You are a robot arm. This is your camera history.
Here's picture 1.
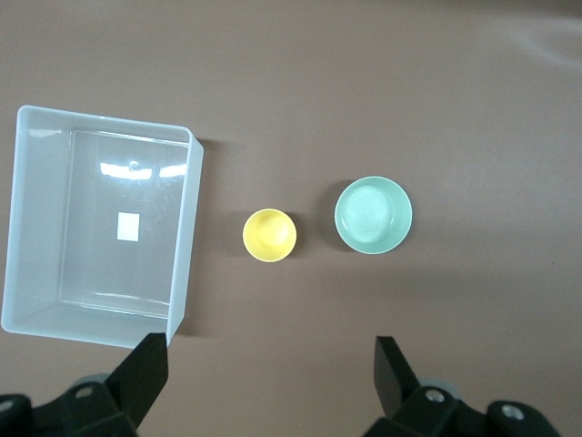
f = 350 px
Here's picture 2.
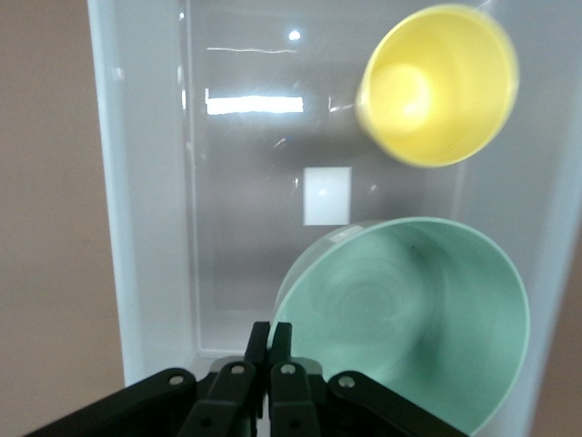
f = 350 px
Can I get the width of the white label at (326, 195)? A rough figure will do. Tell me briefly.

roughly 4 centimetres

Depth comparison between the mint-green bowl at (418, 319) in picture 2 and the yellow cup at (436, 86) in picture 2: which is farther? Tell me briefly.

I'd go with the yellow cup.

